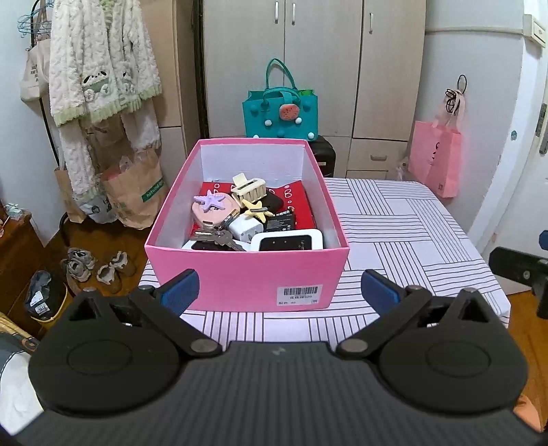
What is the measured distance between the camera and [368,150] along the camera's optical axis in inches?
50.00

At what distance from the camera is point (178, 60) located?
1.03 metres

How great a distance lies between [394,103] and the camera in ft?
3.64

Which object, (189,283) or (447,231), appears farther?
(447,231)

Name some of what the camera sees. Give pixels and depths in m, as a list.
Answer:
- black battery [282,221]: 0.392 m
- pink box [247,278]: 0.249 m
- dark screen [286,242]: 0.334 m
- white charger [244,228]: 0.372 m
- striped table [394,233]: 0.425 m
- purple starfish clip [210,201]: 0.398 m

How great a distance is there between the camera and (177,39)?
0.96 metres

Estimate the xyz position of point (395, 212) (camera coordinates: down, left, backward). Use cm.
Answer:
(0.1, -23.8, -47.5)

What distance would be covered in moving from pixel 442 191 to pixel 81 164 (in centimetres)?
141.1

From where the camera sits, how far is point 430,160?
0.94 m

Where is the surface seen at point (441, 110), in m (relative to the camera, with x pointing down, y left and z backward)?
(-0.430, -0.698, -0.860)

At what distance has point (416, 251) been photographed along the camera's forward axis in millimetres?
385

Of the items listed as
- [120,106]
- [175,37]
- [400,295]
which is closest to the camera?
[400,295]

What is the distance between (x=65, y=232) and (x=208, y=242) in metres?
1.49

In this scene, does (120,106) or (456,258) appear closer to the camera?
(456,258)

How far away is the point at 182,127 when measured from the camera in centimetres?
123.6

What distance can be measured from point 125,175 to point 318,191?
98.0 cm

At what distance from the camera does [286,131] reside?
1011 mm

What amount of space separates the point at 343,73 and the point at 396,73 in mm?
280
